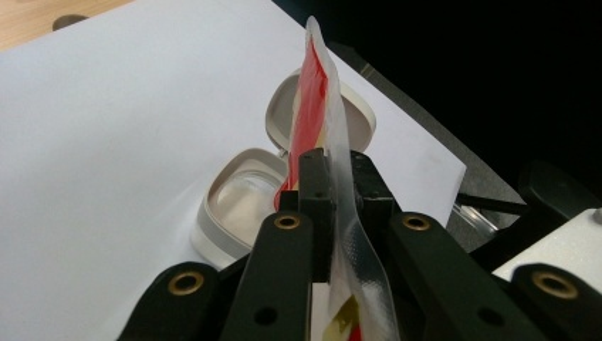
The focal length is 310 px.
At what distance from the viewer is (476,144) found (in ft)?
4.020

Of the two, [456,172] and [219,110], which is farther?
[456,172]

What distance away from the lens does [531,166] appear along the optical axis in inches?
16.58

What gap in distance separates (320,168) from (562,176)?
48.1cm

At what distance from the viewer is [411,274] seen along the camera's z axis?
0.208ft

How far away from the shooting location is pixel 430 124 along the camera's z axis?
142.8 cm

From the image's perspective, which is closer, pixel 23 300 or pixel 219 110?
pixel 23 300

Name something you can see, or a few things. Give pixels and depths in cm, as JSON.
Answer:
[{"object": "cream-coloured round plastic container", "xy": [237, 209], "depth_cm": 31.6}]

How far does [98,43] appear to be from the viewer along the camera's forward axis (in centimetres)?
34.0

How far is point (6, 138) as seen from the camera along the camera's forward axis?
267 millimetres

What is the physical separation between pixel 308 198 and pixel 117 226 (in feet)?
0.830

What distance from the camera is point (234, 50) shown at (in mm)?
411

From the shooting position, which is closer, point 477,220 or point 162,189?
point 162,189

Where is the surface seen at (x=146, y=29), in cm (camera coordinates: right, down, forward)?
(-18.8, -17.3, 37.3)

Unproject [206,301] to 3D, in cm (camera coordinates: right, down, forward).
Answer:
(-1.7, 2.4, 5.7)

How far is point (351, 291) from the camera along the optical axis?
0.079m

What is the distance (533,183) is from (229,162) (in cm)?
39.8

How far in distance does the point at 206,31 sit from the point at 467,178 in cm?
151.6
